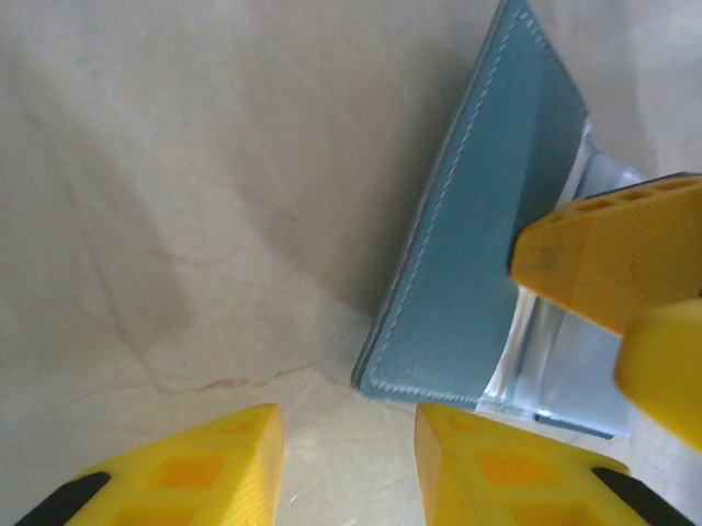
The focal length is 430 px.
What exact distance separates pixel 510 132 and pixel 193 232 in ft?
0.28

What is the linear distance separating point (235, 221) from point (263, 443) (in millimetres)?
44

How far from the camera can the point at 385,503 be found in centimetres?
12.8

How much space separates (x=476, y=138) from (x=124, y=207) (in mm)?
81

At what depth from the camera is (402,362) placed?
10.8 cm

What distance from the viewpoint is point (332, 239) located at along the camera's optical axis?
10.4cm

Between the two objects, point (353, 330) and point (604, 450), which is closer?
point (353, 330)

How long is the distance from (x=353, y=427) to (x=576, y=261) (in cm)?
7.9

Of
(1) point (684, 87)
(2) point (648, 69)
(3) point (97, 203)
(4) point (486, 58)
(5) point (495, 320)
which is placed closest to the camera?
(3) point (97, 203)

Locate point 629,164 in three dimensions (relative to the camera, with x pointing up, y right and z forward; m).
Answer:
(0.042, 0.120, 0.180)

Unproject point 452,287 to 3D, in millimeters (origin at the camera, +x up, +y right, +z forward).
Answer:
(-6, 29, 114)

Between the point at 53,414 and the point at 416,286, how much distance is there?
7.9 centimetres

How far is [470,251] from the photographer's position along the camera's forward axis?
11.6 cm

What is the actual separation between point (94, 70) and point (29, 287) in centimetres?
3.9

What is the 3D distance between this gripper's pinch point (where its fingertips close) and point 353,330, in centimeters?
2.6

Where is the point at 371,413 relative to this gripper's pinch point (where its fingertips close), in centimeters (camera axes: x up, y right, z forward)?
(-0.6, 0.7, 2.6)

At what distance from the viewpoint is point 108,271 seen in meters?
0.08

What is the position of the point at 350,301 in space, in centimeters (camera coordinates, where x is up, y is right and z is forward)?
(-1.0, 0.1, 11.0)

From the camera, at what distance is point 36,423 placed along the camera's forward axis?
0.247ft

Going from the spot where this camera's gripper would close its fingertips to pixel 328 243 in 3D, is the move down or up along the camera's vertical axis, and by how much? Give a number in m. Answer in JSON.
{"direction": "up", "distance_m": 0.040}

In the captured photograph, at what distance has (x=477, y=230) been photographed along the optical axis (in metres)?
0.12

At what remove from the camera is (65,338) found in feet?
0.25

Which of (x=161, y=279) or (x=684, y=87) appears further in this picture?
(x=684, y=87)

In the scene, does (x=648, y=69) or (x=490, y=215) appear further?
(x=648, y=69)

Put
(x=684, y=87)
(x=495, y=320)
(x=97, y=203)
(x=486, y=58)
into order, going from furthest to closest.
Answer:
1. (x=684, y=87)
2. (x=495, y=320)
3. (x=486, y=58)
4. (x=97, y=203)

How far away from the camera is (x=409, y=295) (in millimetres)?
105

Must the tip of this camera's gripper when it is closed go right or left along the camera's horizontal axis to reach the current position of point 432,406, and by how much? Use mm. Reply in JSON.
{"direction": "right", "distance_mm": 17}
